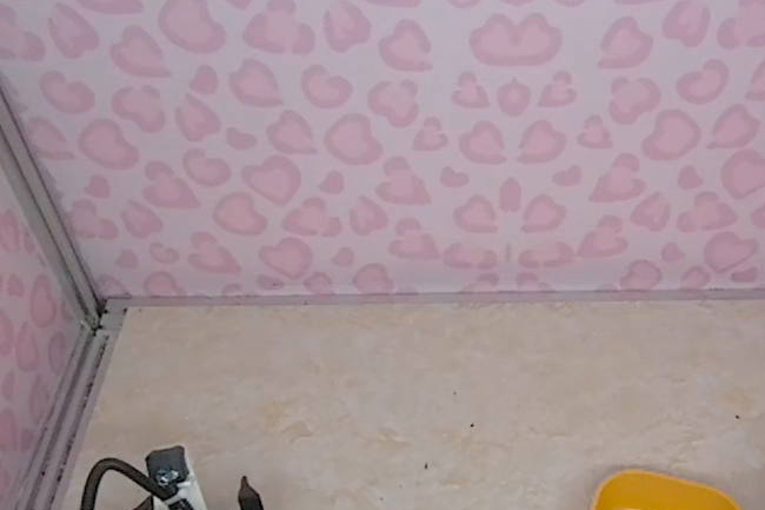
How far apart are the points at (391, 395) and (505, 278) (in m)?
0.249
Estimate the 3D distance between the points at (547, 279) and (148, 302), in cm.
57.1
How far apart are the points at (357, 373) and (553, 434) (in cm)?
27.2
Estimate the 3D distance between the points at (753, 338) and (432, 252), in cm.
45.4
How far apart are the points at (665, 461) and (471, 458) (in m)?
0.235
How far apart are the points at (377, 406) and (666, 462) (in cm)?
36.6
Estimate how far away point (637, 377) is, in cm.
115.0
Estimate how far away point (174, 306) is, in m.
1.240
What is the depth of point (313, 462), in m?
1.071
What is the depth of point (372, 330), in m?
1.206
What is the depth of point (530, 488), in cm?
103.6
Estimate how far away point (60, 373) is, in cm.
121.3
